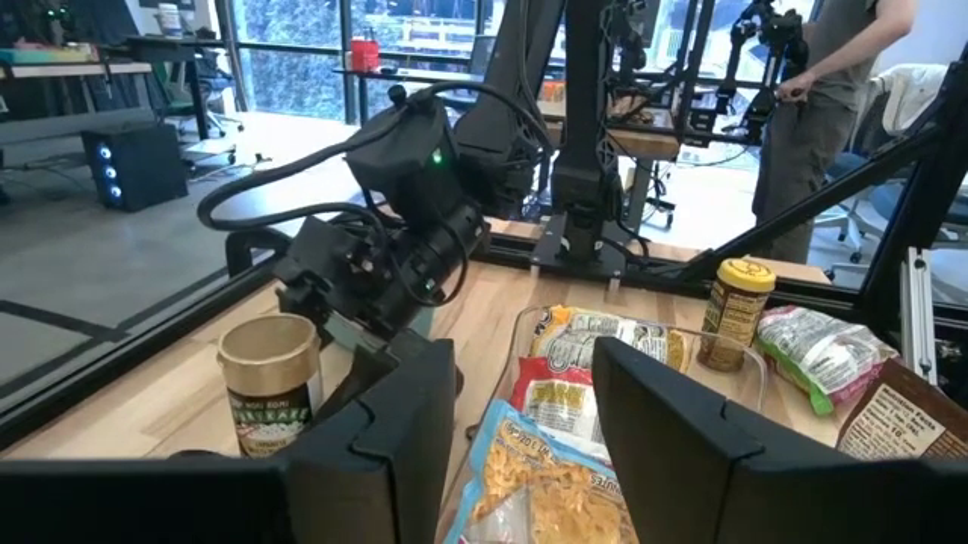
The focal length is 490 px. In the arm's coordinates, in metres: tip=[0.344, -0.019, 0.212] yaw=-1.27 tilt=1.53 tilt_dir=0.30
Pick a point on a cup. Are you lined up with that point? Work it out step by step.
Cup: at (273, 386)
Spot straight below the gripper: below the picture
Gap right in the picture ≈ -0.119 m
Gap up in the picture ≈ 0.125 m
Picture right, in the arm's axes = (cos(yaw), sin(yaw)) = (cos(-1.27), sin(-1.27)) = (0.296, -0.955)
Picture up, in the arm's axes = (-sin(yaw), cos(yaw)) = (0.955, 0.296)
Move = gap right × picture right + gap up × picture up = -0.119 × (0.296, -0.955) + 0.125 × (0.955, 0.296) = (0.084, 0.151) m
Target = tip + move = (0.344, -0.019) + (0.084, 0.151) = (0.428, 0.132) m
Distance to move = √(0.084² + 0.151²) = 0.173 m
Lined up (within 0.02 m)? 0.173 ≥ 0.02, so no
